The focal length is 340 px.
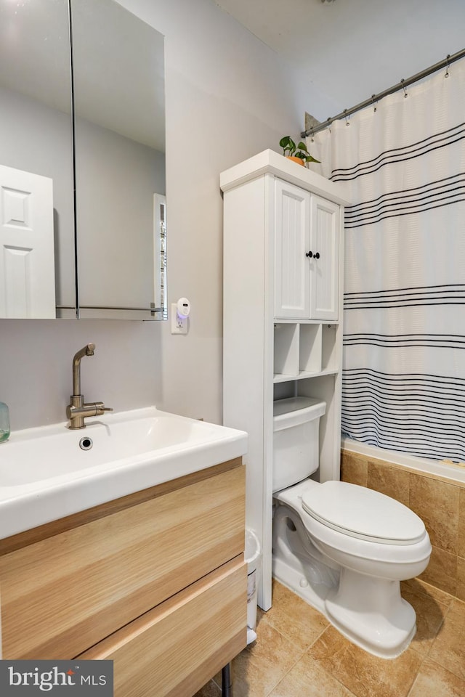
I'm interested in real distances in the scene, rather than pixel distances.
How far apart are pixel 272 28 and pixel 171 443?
1923 millimetres

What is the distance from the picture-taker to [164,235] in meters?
1.28

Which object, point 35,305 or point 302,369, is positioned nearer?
point 35,305

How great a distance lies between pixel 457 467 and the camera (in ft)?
4.68

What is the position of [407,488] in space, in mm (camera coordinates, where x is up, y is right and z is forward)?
(-629, 782, 1543)

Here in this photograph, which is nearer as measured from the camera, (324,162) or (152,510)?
(152,510)

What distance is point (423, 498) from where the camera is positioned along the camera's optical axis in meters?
1.50

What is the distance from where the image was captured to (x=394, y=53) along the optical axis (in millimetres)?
1729

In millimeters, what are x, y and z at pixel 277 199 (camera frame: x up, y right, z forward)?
(572, 174, 1321)

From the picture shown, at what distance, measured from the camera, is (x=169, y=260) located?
4.36 ft

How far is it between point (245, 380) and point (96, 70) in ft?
3.80

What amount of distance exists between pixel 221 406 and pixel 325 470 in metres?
0.65

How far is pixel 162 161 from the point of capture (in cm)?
125

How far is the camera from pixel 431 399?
4.94ft

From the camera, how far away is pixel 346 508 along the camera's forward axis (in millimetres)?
1308

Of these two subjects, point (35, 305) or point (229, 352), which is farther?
point (229, 352)

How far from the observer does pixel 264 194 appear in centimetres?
130

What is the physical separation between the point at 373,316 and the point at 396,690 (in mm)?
1366

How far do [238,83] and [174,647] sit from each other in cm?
208

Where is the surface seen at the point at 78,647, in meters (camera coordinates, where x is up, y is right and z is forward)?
(-0.55, -0.29, 0.64)

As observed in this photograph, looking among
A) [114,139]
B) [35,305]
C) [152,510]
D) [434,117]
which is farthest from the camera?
[434,117]

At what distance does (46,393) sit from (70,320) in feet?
0.77

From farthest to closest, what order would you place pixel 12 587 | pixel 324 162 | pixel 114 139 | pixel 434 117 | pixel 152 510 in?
1. pixel 324 162
2. pixel 434 117
3. pixel 114 139
4. pixel 152 510
5. pixel 12 587
